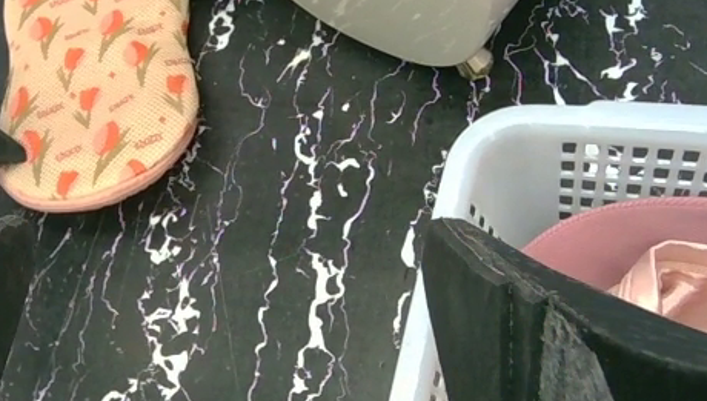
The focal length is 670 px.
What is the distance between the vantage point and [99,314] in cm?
47.1

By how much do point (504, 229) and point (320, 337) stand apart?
5.32 inches

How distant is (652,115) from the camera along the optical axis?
1.052ft

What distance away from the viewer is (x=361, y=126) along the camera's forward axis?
1.580 ft

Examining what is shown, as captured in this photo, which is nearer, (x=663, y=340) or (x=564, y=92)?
(x=663, y=340)

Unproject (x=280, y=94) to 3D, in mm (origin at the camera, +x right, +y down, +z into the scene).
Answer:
(-58, -83, 512)

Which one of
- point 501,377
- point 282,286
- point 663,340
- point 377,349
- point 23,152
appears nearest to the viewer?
point 663,340

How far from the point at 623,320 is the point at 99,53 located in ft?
1.670

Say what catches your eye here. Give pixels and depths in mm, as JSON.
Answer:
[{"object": "bag", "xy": [92, 69], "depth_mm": 515}]

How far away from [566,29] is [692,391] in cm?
44.2

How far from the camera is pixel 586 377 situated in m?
0.086

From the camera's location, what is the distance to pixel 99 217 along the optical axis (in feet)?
1.663

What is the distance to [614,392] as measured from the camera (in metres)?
0.080

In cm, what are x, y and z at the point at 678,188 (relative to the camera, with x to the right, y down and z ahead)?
(15.3, -0.7, 34.1)

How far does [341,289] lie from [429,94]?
15.1 centimetres

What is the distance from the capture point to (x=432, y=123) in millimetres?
468

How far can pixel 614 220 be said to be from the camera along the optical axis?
34.6cm

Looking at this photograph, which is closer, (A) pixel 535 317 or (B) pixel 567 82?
(A) pixel 535 317
